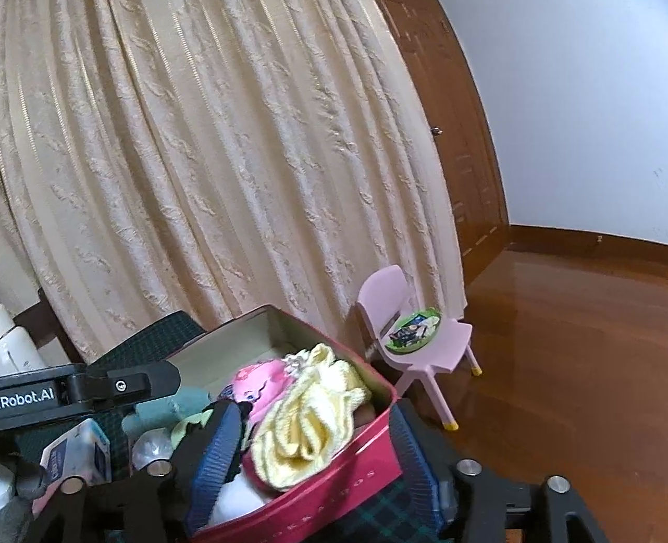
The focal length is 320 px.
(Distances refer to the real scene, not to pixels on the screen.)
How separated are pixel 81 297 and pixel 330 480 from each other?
2.667 feet

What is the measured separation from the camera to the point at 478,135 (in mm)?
1861

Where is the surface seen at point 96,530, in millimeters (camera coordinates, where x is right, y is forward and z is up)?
(-55, 40, -58)

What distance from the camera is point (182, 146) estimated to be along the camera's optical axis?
736 mm

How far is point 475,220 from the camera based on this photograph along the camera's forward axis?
1.861 m

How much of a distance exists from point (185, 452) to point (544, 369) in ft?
4.551

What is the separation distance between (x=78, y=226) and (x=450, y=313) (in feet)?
4.886

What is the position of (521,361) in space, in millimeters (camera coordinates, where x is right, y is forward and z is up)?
(800, 1156, -349)

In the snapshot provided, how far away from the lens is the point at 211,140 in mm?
759

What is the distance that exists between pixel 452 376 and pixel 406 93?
118.2cm

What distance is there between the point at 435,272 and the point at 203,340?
116.2 centimetres

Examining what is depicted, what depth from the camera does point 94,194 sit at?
64.1 cm

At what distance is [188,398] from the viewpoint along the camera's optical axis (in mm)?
213

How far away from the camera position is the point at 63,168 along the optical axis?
594mm

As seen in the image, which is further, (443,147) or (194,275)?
(443,147)

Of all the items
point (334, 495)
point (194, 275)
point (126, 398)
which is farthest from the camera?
point (194, 275)

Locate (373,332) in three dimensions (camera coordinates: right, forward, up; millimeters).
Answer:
(128, 1005, -193)

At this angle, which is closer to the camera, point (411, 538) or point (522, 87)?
point (411, 538)

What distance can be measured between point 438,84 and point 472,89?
0.430 m

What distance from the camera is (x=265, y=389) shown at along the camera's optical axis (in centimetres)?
23.7

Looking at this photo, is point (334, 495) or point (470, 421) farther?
point (470, 421)

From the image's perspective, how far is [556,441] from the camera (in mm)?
763

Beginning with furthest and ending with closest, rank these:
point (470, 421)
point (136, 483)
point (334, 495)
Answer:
point (470, 421) → point (334, 495) → point (136, 483)
